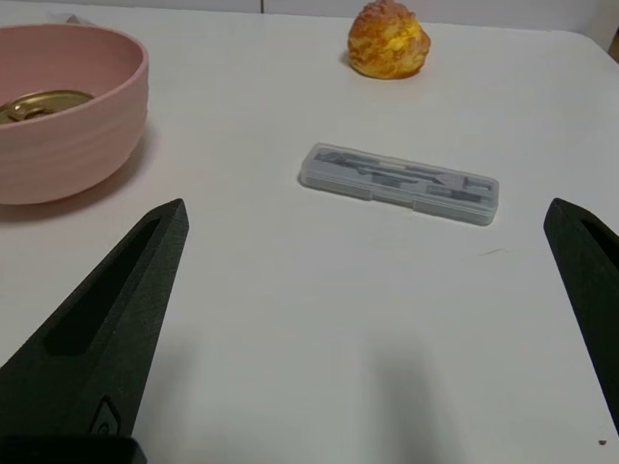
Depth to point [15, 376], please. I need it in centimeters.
7.0 cm, roughly.
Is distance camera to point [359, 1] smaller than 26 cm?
no
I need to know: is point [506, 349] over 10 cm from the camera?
yes
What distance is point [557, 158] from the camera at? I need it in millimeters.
Close to 349 mm.
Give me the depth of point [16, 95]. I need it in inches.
Maybe 13.1 in.
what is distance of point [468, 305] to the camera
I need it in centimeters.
The depth is 24.2 cm.
